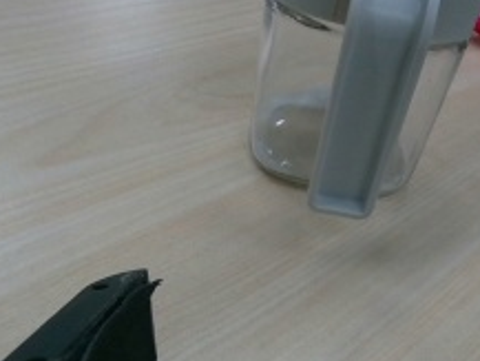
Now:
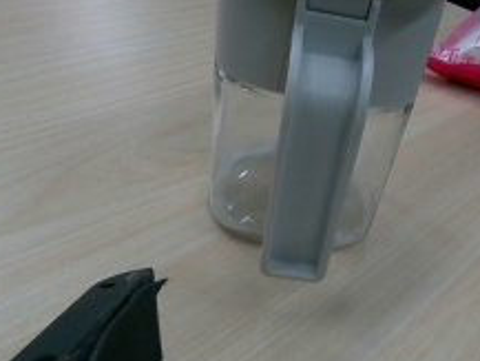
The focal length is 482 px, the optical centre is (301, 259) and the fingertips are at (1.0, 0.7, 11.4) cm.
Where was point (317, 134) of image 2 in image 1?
[377, 62]
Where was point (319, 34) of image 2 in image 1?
out of view
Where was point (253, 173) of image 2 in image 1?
[291, 121]
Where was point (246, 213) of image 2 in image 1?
[285, 158]
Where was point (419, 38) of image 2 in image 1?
out of view
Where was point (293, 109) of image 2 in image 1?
[352, 32]
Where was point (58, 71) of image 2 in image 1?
[96, 14]
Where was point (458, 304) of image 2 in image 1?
out of view
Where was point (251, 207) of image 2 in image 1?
[289, 152]
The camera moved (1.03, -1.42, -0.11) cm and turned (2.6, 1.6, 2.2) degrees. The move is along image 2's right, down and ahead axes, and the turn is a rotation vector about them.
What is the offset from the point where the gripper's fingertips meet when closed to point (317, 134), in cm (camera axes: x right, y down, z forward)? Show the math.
Same point in image 1: (377, 62)
Lens distortion: small
Without the rotation = (377, 62) rotated by (-2.6, -1.6, -2.2) degrees = (355, 85)
Shift in y = 85 - 134 = -49 px
Pixels from centre = 85 - 259 = -174 px
Depth = (focal length * move down - pixels from centre * move ahead) / shift = (482 * (-1.42) - (-174) * (-0.11)) / (-49) = (-684.44 - 19.14) / (-49) = -703.58 / (-49) = 14.4 cm
Right of the camera = (x - centre x) * depth / focal length = (317 - 301) * 14.4 / 482 = 0.5 cm
Down from the camera = (y - centre y) * depth / focal length = (134 - 259) * 14.4 / 482 = -3.7 cm
From the fingertips = (right, down, depth) - fingertips = (0.5, -3.7, 14.4) - (1.0, 0.7, 11.4) = (-0.5, -4.4, 3.0) cm
Would the fingertips close on that exact spot? no
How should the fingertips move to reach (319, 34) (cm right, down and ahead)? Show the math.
Same point in image 1: out of view, so can't triangulate
Depth ~ 13.5 cm
Right of the camera = (x - centre x) * depth / focal length = (319 - 301) * 13.5 / 482 = 0.5 cm
Down from the camera = (y - centre y) * depth / focal length = (34 - 259) * 13.5 / 482 = -6.3 cm
From the fingertips = (right, down, depth) - fingertips = (0.5, -6.3, 13.5) - (1.0, 0.7, 11.4) = (-0.5, -7.0, 2.1) cm
Would the fingertips close on that exact spot? no
